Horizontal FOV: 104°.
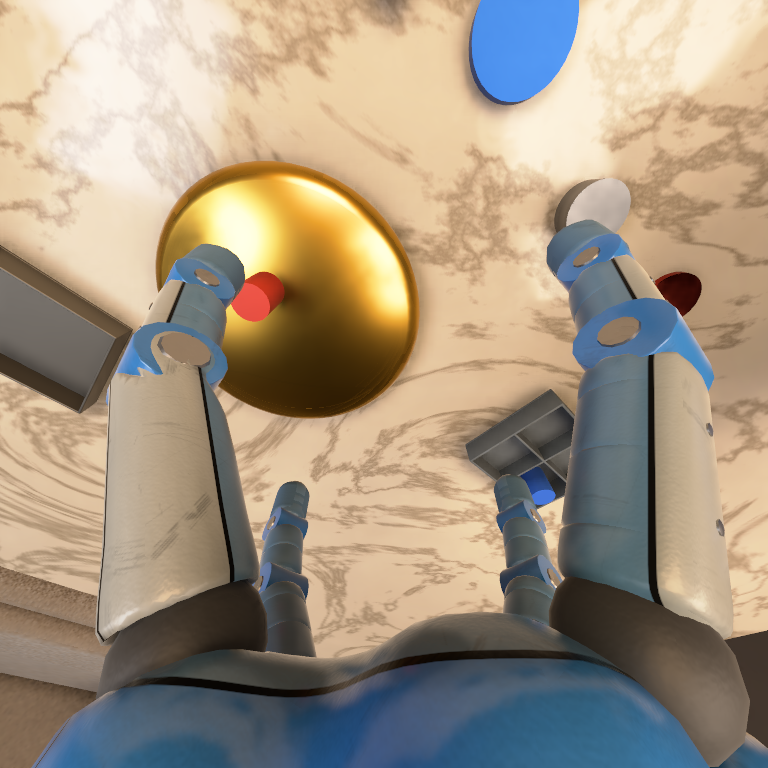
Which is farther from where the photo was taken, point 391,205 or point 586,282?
point 391,205

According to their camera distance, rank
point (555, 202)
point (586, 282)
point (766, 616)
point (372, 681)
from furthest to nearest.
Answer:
point (766, 616) → point (555, 202) → point (586, 282) → point (372, 681)

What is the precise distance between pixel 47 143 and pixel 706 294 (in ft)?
1.983

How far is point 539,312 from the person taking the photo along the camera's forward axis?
0.310m

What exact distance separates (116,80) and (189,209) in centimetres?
9.5

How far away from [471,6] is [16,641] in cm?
207.2

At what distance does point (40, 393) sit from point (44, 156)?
0.835 ft

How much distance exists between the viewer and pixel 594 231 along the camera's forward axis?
86 millimetres

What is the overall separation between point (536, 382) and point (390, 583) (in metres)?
0.534

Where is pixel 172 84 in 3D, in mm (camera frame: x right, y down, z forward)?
(-157, -223, 223)

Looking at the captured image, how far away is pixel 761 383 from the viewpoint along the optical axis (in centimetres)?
35.0

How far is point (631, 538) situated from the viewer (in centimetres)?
3.9

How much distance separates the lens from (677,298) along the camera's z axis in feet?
0.962

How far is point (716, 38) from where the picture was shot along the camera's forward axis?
0.204m

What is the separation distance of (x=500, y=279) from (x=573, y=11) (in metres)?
0.170

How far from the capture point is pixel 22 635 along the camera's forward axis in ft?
3.569

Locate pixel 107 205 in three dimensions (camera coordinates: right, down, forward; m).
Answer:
(-0.246, -0.159, 0.267)

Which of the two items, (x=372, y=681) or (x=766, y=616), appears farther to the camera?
(x=766, y=616)

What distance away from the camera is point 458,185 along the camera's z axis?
253 millimetres

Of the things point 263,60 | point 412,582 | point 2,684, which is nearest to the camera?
point 263,60

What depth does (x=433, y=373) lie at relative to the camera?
353 mm

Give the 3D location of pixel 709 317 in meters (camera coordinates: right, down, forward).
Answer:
(0.335, -0.069, 0.309)

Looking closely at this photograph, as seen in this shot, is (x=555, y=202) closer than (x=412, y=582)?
Yes
